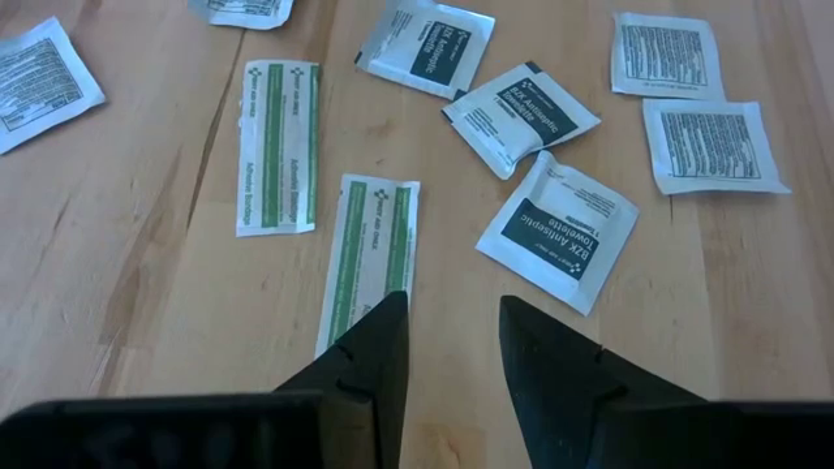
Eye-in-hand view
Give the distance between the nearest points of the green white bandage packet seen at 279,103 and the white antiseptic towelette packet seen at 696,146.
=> 15.1 cm.
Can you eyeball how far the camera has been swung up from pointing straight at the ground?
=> 19 degrees.
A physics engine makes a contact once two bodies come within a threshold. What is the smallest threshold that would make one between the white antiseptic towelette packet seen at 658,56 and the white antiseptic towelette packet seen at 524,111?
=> 2.1 cm.
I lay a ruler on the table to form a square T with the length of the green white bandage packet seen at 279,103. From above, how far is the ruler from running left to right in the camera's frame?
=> 5 degrees.
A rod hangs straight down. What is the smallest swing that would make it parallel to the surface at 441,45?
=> 89 degrees.
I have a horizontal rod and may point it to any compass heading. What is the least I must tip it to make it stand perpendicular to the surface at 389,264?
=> 90 degrees.
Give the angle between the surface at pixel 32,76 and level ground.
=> 1 degree.
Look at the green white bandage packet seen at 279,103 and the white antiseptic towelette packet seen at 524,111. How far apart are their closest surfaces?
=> 5.9 cm.
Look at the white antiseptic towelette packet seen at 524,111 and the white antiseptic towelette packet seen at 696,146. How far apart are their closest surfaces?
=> 2.3 cm.
